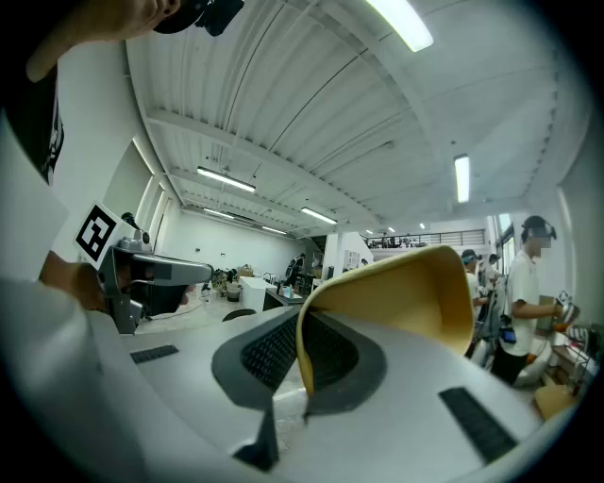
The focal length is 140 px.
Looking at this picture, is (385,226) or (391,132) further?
(385,226)

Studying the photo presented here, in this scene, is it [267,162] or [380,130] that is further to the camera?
[267,162]

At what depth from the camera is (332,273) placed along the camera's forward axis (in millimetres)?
5248

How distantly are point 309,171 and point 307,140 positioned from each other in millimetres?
706

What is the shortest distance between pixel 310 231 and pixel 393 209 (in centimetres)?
307.9

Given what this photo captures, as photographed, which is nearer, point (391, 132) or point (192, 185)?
point (391, 132)

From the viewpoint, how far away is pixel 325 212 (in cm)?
420.3

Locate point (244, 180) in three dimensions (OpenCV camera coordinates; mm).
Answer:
(-1341, -1329, 2995)

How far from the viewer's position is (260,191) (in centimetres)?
347.4

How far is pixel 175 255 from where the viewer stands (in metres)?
4.49

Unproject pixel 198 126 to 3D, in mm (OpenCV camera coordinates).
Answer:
(-1438, -1535, 1387)

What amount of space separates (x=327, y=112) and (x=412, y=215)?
330.2 centimetres

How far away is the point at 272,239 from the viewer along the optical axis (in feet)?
20.28

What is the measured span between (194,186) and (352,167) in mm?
4290

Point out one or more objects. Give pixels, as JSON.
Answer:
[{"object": "container", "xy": [405, 293]}]

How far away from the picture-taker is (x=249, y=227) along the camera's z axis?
5.85 meters

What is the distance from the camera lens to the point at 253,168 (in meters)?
2.51

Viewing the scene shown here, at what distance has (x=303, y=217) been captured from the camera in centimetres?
467.5
